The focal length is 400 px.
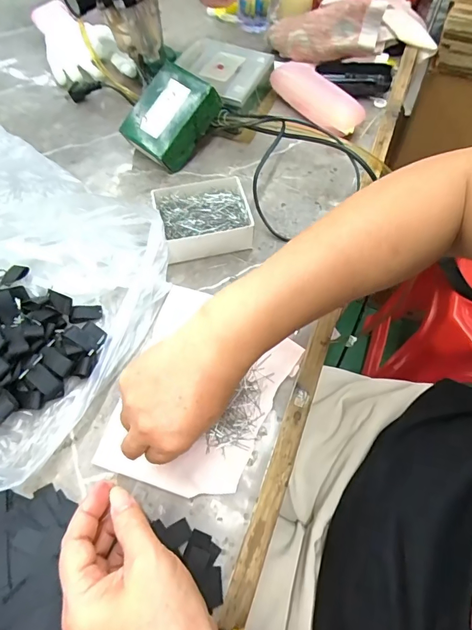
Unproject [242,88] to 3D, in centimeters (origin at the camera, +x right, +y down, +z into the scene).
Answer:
(0.9, -29.8, 52.1)

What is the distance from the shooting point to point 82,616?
21.0 centimetres

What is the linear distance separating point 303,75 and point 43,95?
38.0 cm

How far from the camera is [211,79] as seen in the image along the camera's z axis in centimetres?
52.3

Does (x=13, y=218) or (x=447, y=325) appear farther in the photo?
(x=447, y=325)

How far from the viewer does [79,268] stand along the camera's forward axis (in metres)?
0.411

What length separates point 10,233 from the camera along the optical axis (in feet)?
1.374

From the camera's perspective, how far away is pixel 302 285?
10.70 inches

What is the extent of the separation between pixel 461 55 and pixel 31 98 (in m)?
0.636

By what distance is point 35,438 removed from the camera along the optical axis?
34.0 centimetres

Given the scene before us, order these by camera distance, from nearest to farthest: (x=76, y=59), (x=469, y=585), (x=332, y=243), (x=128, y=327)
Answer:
(x=469, y=585)
(x=332, y=243)
(x=128, y=327)
(x=76, y=59)

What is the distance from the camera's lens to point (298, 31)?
23.21 inches

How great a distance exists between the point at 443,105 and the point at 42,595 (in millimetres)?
785

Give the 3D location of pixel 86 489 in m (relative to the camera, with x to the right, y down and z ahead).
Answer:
(-0.124, 0.144, 0.327)

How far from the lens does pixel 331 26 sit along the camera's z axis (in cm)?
56.5

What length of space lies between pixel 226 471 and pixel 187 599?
0.388 feet

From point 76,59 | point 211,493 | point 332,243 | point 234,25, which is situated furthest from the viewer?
point 234,25

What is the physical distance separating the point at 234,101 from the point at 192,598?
523mm

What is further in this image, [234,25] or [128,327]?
[234,25]

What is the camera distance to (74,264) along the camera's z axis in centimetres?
41.2

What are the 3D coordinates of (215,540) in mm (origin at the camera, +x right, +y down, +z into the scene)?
(-16, 175, 308)

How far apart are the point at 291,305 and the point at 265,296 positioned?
19mm

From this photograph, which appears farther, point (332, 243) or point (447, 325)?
point (447, 325)
